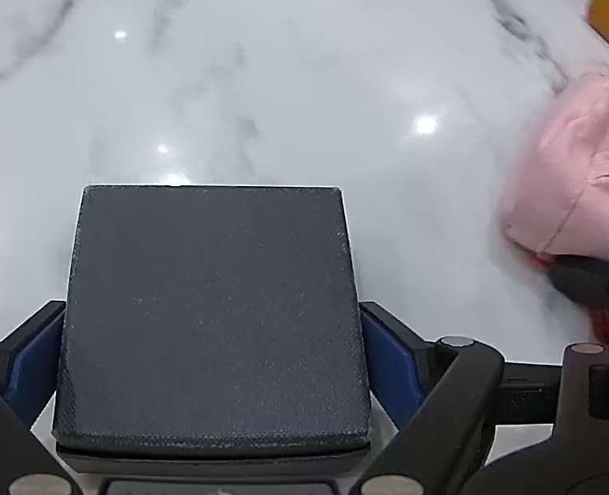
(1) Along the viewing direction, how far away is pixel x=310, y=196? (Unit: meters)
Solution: 0.151
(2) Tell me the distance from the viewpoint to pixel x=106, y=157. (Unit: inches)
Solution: 7.8
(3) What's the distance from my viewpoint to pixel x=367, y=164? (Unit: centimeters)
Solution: 20.9
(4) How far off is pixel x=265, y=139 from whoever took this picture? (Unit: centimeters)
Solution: 21.0
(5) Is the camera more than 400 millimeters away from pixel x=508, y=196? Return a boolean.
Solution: False
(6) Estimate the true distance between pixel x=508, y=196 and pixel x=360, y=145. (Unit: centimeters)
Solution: 5.7
